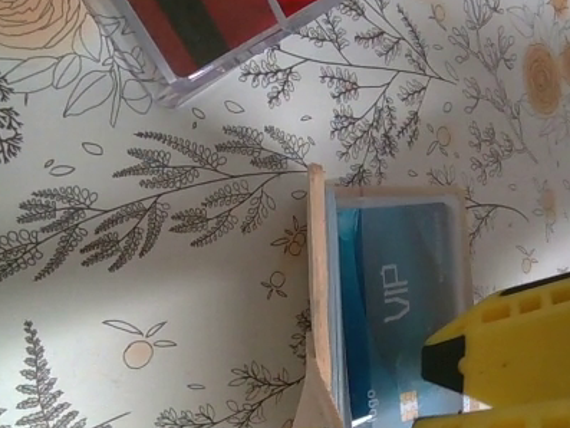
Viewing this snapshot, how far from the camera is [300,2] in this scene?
145 mm

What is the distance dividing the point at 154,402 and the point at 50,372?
0.03 metres

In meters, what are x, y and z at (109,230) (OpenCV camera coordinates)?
(-0.048, 0.005, 0.157)

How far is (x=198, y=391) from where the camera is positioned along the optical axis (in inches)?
6.66

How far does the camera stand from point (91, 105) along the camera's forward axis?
0.16 meters

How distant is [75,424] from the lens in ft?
0.48

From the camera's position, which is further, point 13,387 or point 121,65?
point 121,65

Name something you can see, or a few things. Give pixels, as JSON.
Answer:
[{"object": "clear tray", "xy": [184, 82]}]

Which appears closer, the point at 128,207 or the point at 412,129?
the point at 128,207

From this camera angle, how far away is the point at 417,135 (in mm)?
236

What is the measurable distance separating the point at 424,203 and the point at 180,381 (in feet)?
0.36

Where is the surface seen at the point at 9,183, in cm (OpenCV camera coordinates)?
(-6.8, -0.7, 14.4)

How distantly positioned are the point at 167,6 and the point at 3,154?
0.06m

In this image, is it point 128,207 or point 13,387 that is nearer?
point 13,387

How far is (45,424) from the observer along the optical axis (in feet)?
0.47

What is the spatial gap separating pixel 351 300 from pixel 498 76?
15.6 cm

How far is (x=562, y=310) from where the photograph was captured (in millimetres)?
171

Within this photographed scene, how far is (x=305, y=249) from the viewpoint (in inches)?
7.75
